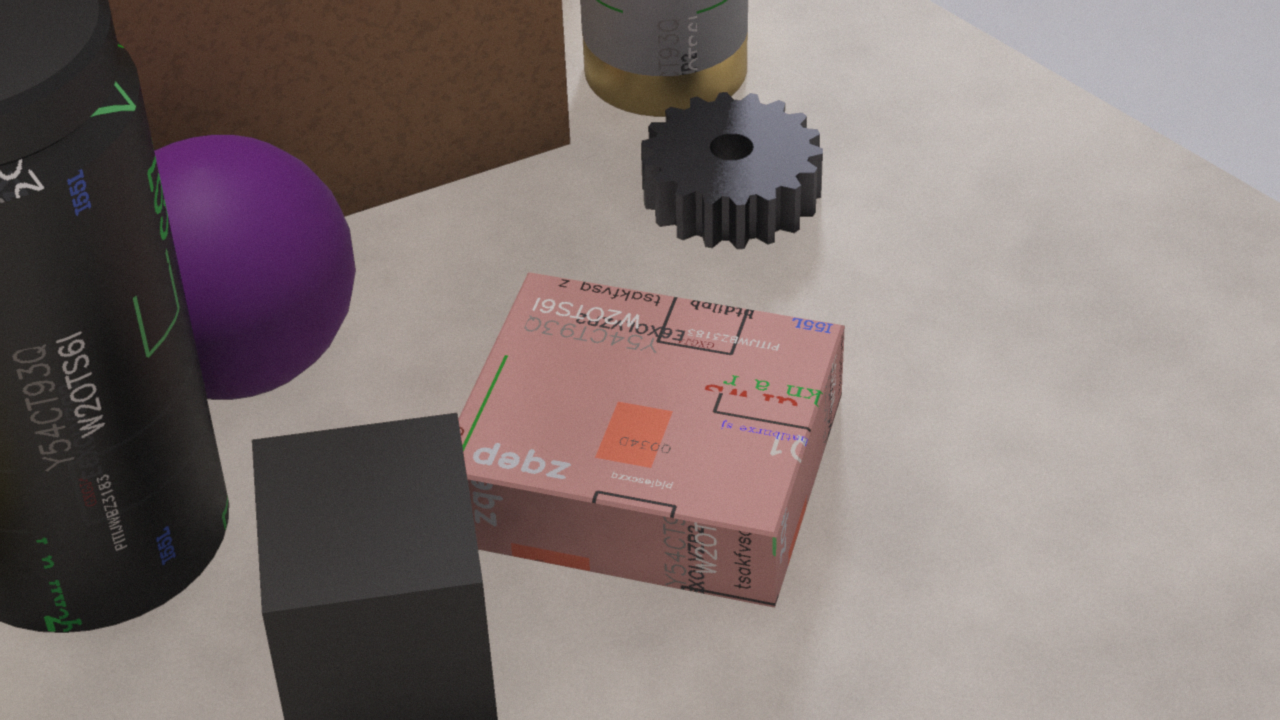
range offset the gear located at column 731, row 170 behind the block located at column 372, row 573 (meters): 0.16
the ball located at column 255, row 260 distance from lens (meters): 0.57
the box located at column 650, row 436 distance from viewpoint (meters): 0.56
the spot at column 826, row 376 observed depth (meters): 0.58
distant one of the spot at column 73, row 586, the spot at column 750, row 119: spot at column 750, row 119
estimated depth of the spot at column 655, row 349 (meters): 0.59
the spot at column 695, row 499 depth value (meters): 0.55
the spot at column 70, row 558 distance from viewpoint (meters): 0.53
